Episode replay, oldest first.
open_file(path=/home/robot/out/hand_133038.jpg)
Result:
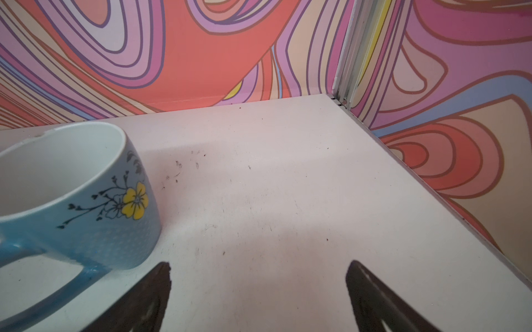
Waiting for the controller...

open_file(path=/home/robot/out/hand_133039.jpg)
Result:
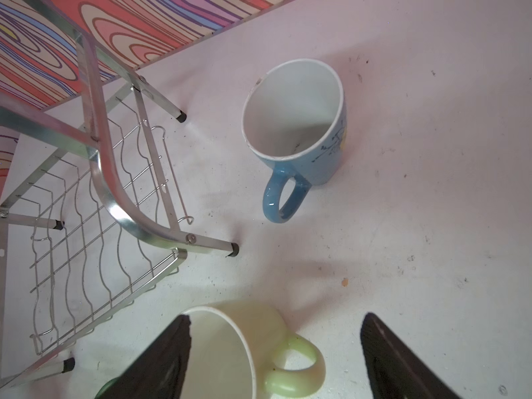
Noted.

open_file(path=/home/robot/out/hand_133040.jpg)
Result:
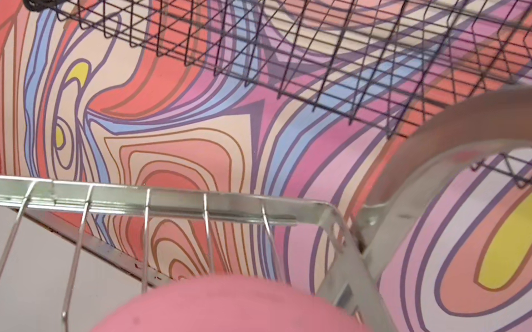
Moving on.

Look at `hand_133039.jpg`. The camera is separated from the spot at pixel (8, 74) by 526 mm.
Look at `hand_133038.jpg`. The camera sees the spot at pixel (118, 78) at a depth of 354 mm.
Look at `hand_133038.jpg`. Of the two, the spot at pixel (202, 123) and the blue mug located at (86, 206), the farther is the spot at pixel (202, 123).
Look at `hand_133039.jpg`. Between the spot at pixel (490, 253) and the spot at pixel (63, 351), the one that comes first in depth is the spot at pixel (490, 253).
